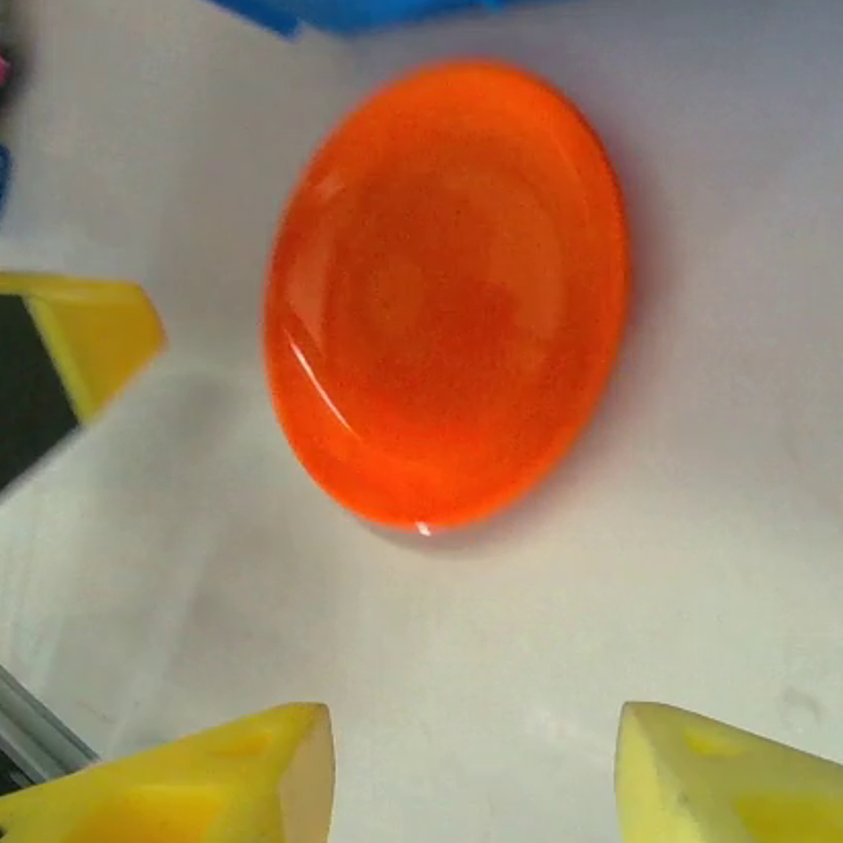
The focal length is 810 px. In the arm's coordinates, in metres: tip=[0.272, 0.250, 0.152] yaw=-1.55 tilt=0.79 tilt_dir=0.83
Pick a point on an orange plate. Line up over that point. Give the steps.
Orange plate: pixel (449, 301)
Where the gripper would land: (794, 609)
Error right in the picture ~ -0.107 m
Error up in the picture ~ 0.093 m
Picture right, in the arm's axes = (cos(yaw), sin(yaw)) = (cos(-1.55), sin(-1.55)) = (0.021, -1.000)
Picture up, in the arm's axes = (-sin(yaw), cos(yaw)) = (1.000, 0.021)
Move = error right * picture right + error up * picture up = -0.107 * (0.021, -1.000) + 0.093 * (1.000, 0.021) = (0.091, 0.109) m
Target = tip + move = (0.272, 0.250) + (0.091, 0.109) = (0.363, 0.359) m
Length of the move = sqrt(0.091**2 + 0.109**2) = 0.142 m
Lined up already (within 0.02 m)? 0.142 >= 0.02, so no
